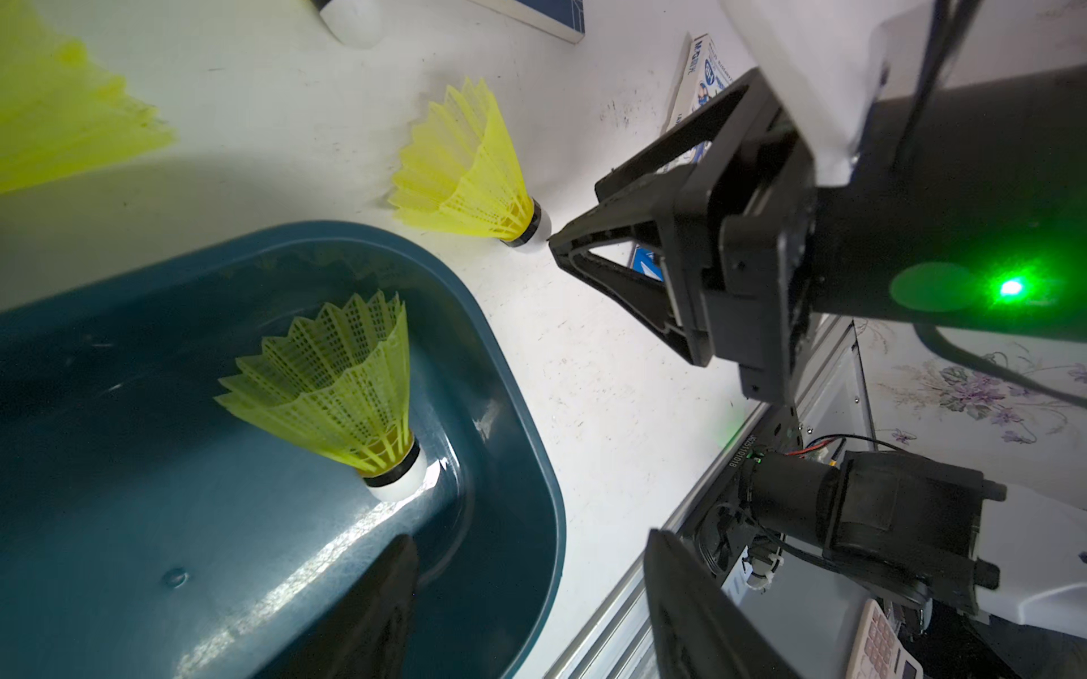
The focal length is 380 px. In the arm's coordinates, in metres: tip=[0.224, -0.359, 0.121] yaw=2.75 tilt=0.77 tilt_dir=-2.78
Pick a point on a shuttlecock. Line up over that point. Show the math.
Shuttlecock: pixel (341, 422)
Where the gripper would land: (425, 465)
Error right in the picture ≈ -0.036 m
Error up in the picture ≈ 0.024 m
Picture right, in the arm's axes = (cos(yaw), sin(yaw)) = (cos(2.75), sin(2.75)) = (-0.924, 0.382)
Picture up, in the arm's axes = (-sin(yaw), cos(yaw)) = (-0.382, -0.924)
Move = error right · picture right + error up · picture up = -0.036 · (-0.924, 0.382) + 0.024 · (-0.382, -0.924) = (0.024, -0.036) m
Target = tip + move = (0.224, -0.359) + (0.024, -0.036) = (0.248, -0.395) m
Distance to move = √(0.024² + (-0.036)²) = 0.043 m
Already lined up (within 0.02 m)? 0.043 ≥ 0.02, so no
